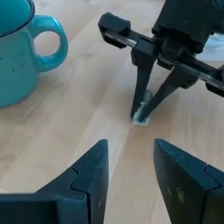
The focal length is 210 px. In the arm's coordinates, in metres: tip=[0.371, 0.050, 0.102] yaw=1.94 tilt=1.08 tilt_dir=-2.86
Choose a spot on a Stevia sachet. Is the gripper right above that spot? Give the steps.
Stevia sachet: at (141, 121)
Where the gripper would land: (100, 208)
Error right in the picture: about 0.046 m
Error up in the picture: about 0.101 m
Picture right, in the arm's axes = (cos(yaw), sin(yaw)) = (cos(1.94), sin(1.94)) = (-0.361, 0.933)
Picture up, in the arm's axes = (-sin(yaw), cos(yaw)) = (-0.933, -0.361)
Move = error right * picture right + error up * picture up = 0.046 * (-0.361, 0.933) + 0.101 * (-0.933, -0.361) = (-0.111, 0.006) m
New position = tip + move = (0.371, 0.050) + (-0.111, 0.006) = (0.260, 0.056) m
Length of the move = sqrt((-0.111)^2 + 0.006^2) = 0.111 m
Lined up (within 0.02 m)? 0.111 >= 0.02, so no
